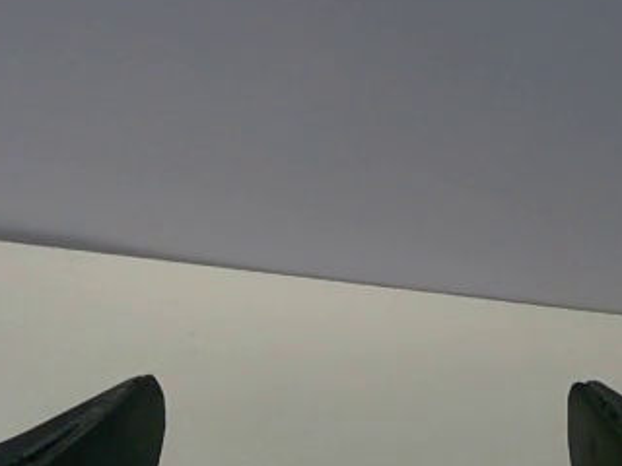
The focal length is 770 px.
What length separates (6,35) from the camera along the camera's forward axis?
14.55 inches

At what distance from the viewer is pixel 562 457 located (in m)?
0.464

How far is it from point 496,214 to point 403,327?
104 millimetres

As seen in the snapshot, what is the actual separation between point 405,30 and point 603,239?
0.209m

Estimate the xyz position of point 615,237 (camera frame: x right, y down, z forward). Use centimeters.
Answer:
(19.3, 0.3, 46.9)

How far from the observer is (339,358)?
0.488 meters

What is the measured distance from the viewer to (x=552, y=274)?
1.661ft

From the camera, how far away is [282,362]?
48.1cm

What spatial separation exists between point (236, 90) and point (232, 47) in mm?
26

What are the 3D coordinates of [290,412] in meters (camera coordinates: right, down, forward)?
(-0.012, 0.109, 0.459)

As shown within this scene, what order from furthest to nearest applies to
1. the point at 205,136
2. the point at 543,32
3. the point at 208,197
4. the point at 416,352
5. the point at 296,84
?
the point at 416,352
the point at 208,197
the point at 205,136
the point at 296,84
the point at 543,32

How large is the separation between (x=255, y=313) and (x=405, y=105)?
0.181m

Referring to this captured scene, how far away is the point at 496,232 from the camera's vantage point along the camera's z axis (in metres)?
0.471

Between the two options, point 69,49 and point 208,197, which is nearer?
point 69,49

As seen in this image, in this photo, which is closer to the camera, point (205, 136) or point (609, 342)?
point (205, 136)

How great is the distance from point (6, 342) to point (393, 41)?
0.285 metres

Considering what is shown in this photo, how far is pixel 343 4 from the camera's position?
0.344 metres

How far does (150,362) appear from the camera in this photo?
46.9 centimetres

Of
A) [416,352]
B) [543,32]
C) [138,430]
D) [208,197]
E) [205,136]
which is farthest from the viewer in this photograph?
[416,352]

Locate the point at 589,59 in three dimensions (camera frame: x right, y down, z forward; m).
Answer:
(0.132, -0.082, 0.358)

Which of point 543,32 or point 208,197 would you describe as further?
point 208,197

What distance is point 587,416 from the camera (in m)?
0.128

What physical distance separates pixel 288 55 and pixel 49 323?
0.228m
